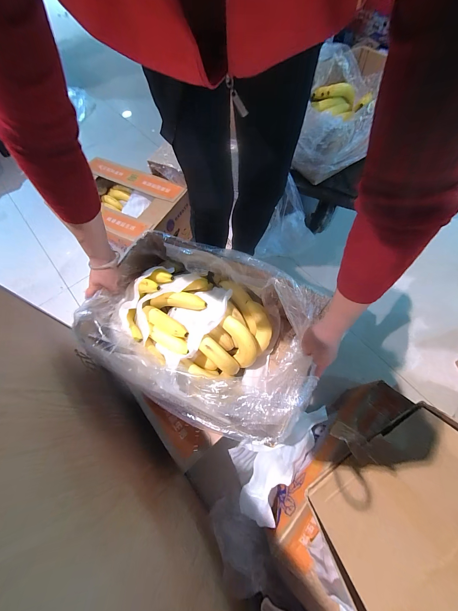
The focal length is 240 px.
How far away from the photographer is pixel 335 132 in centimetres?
72.8

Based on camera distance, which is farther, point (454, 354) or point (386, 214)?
point (454, 354)

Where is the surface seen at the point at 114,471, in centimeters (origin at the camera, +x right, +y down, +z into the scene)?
(-19.1, 27.4, 40.6)

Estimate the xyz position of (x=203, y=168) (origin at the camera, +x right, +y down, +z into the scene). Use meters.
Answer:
(-0.054, -0.287, 0.502)

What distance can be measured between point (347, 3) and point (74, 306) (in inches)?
46.02

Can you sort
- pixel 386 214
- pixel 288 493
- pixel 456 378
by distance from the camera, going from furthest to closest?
pixel 456 378
pixel 288 493
pixel 386 214

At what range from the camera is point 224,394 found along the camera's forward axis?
41.0 cm

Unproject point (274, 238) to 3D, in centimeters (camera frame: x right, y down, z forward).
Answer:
(21.0, -31.0, 111.9)

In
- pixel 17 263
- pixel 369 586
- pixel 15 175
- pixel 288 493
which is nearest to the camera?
pixel 369 586

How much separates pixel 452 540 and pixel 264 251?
0.940m

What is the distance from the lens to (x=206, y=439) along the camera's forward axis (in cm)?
58.9

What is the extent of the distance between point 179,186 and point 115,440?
844 millimetres

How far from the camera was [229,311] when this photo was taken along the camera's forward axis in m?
0.553

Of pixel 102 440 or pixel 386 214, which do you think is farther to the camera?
pixel 102 440

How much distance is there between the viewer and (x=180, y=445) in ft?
1.909

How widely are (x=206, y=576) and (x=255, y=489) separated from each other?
0.163 m

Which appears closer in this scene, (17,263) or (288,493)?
(288,493)

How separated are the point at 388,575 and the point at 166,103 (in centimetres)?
82.8

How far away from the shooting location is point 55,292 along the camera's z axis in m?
1.033

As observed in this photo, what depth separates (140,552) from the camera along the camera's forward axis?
347mm

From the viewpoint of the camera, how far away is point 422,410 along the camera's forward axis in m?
0.497

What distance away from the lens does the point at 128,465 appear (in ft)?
1.508

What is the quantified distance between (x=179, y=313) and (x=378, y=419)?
0.563 metres
